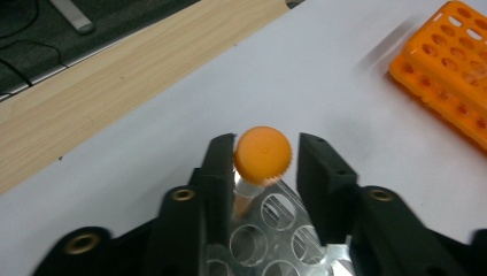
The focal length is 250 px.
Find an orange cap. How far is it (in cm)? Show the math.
Location: (262, 152)
Edge pixels: (249, 182), (275, 130)
Size in pixels = sqrt((275 - 249)^2 + (182 - 130)^2) = 58 px
Real size: about 1.7 cm
Depth = focal length * real size / size in pixels = 250 * 1.7 / 58 = 7.3 cm
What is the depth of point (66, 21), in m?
1.09
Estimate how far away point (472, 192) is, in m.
0.24
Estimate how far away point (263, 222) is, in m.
0.13
